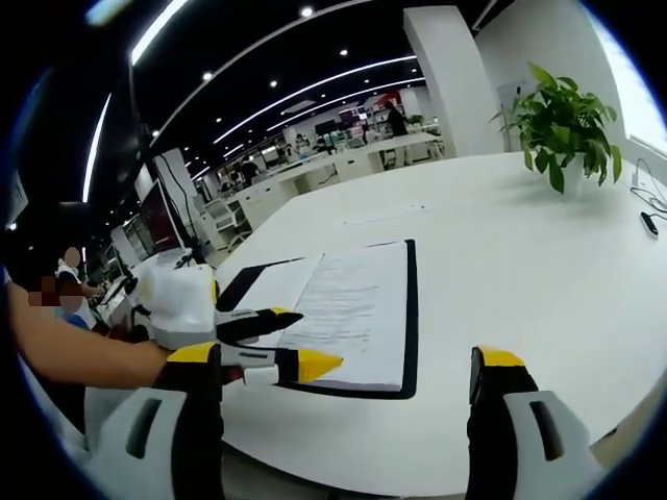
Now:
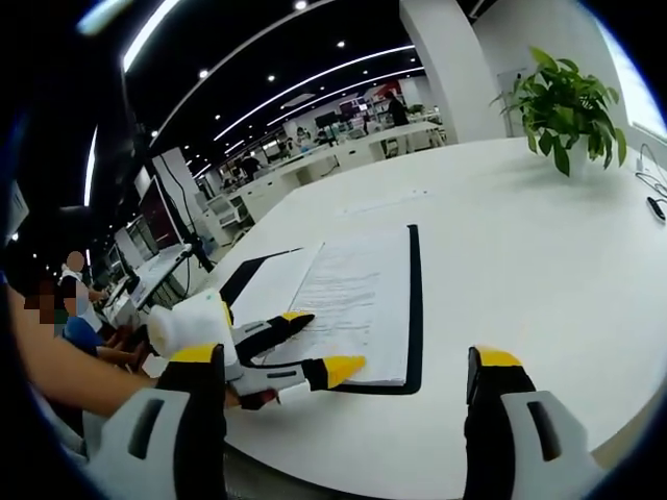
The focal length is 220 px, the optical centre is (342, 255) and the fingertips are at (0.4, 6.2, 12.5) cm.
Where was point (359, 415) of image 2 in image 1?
[358, 417]
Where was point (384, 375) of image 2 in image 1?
[380, 380]
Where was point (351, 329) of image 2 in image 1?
[351, 338]
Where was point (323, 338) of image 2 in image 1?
[323, 345]
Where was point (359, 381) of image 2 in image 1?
[358, 386]
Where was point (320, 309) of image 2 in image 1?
[320, 318]
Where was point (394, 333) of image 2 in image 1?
[391, 342]
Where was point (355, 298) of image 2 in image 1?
[355, 309]
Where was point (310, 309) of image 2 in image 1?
[309, 316]
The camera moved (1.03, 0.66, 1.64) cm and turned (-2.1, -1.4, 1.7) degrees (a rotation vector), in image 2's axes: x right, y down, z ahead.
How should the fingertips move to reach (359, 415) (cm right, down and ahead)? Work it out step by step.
In image 1: (358, 417)
Lens distortion: too large to triangulate
Depth by eye ≈ 17.2 cm
Right of the camera ≈ 1.6 cm
Down from the camera ≈ 15.5 cm
From the fingertips = (right, down, depth) - fingertips = (1.6, 15.5, 17.2) - (0.4, 6.2, 12.5) = (1.2, 9.3, 4.7) cm
Would the fingertips close on that exact spot? no
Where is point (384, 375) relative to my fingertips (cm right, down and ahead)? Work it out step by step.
In image 1: (380, 380)
Lens distortion: too large to triangulate
Depth by eye ≈ 19.1 cm
Right of the camera ≈ 4.1 cm
Down from the camera ≈ 11.9 cm
From the fingertips = (right, down, depth) - fingertips = (4.1, 11.9, 19.1) - (0.4, 6.2, 12.5) = (3.7, 5.7, 6.6) cm
Would the fingertips close on that exact spot? no
